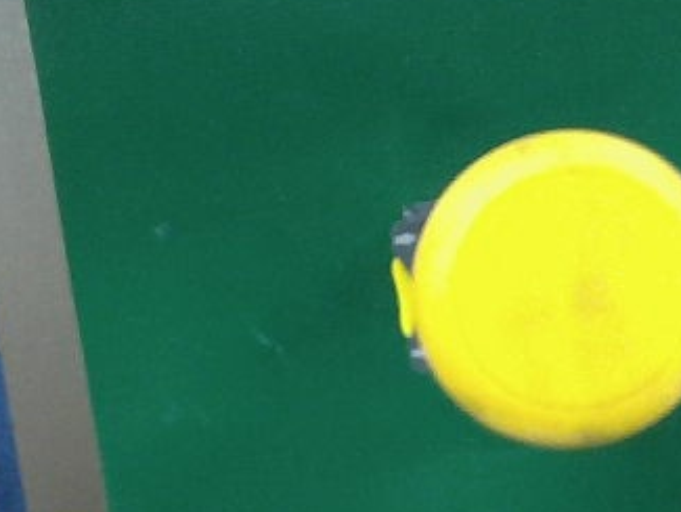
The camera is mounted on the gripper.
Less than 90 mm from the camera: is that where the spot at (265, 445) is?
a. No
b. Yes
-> a
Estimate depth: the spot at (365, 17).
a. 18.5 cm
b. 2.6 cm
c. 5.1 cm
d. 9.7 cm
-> a
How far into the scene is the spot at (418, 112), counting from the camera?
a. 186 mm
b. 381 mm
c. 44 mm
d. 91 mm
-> a
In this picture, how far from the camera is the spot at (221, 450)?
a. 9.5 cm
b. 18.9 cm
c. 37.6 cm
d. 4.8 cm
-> b
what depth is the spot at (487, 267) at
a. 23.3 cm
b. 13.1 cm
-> b
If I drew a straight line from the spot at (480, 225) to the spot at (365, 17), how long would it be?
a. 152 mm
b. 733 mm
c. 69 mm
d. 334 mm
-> c
